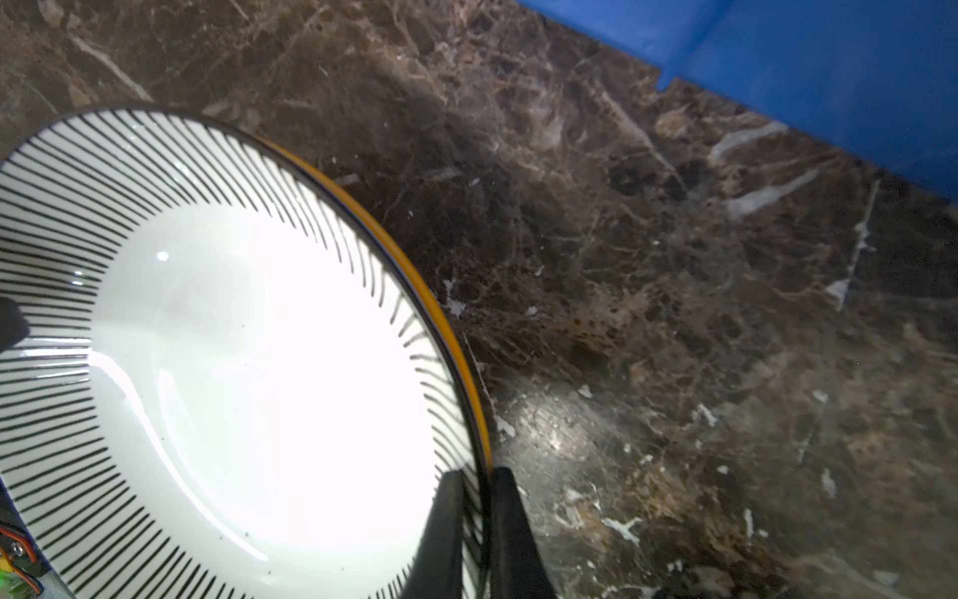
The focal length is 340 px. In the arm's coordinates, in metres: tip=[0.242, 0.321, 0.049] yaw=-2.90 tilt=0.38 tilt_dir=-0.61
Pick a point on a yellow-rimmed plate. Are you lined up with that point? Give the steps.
Yellow-rimmed plate: pixel (260, 370)
Where the gripper would land: (476, 488)
Offset right in the image ~ -0.093 m
Offset up in the image ~ 0.017 m
Image right, in the arm's axes = (cos(yaw), sin(yaw)) = (cos(-2.90), sin(-2.90)) = (-0.971, -0.239)
Image up, in the arm's axes = (-sin(yaw), cos(yaw)) = (0.239, -0.971)
Move = offset right * image right + offset up * image up = -0.093 * (-0.971, -0.239) + 0.017 * (0.239, -0.971) = (0.094, 0.006) m
Target = tip + move = (0.242, 0.321) + (0.094, 0.006) = (0.336, 0.327) m
Length of the move = sqrt(0.094**2 + 0.006**2) = 0.094 m
Lined up (within 0.02 m)? 0.094 >= 0.02, so no
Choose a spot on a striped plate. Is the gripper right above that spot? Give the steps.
Striped plate: pixel (233, 337)
Where the gripper would land: (476, 488)
Offset right in the image ~ -0.103 m
Offset up in the image ~ 0.029 m
Image right, in the arm's axes = (cos(yaw), sin(yaw)) = (cos(-2.90), sin(-2.90)) = (-0.971, -0.239)
Image up, in the arm's axes = (-sin(yaw), cos(yaw)) = (0.239, -0.971)
Move = offset right * image right + offset up * image up = -0.103 * (-0.971, -0.239) + 0.029 * (0.239, -0.971) = (0.107, -0.004) m
Target = tip + move = (0.242, 0.321) + (0.107, -0.004) = (0.349, 0.317) m
Length of the move = sqrt(0.107**2 + (-0.004)**2) = 0.107 m
Lined up (within 0.02 m)? 0.107 >= 0.02, so no
